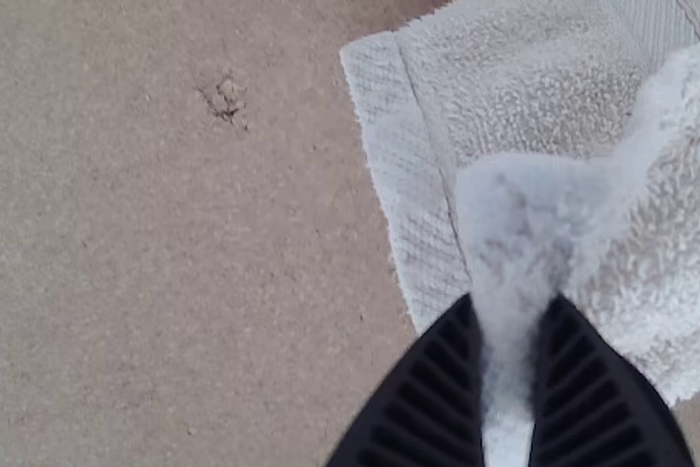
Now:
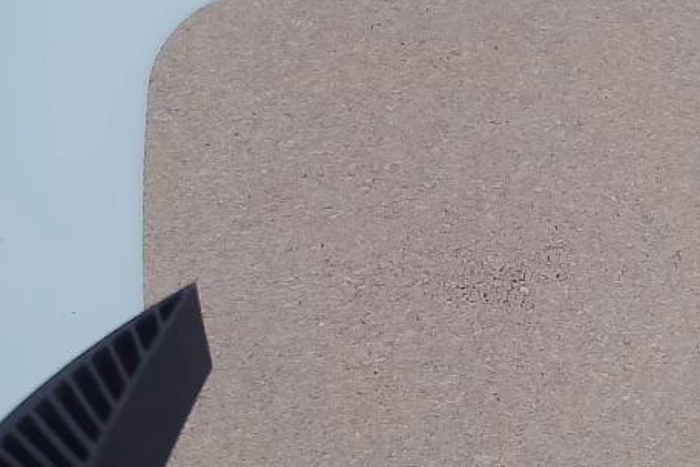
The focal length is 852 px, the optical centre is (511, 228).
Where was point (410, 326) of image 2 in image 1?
out of view
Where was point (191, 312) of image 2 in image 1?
on the gripper
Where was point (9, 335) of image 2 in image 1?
out of view
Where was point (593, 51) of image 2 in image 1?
out of view
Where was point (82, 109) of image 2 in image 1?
out of view
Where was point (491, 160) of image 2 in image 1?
out of view
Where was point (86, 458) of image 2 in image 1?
on the gripper
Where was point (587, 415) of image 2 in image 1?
out of view
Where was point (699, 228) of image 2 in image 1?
out of view
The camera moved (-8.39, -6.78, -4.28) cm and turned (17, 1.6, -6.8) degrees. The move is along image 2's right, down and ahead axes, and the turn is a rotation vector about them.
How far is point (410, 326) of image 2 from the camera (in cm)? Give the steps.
Same point in image 1: out of view, so can't triangulate
Estimated depth ≈ 28.3 cm
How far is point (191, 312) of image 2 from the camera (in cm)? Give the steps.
Same point in image 1: it moves with the camera, so can't triangulate
Estimated depth ≈ 12.5 cm
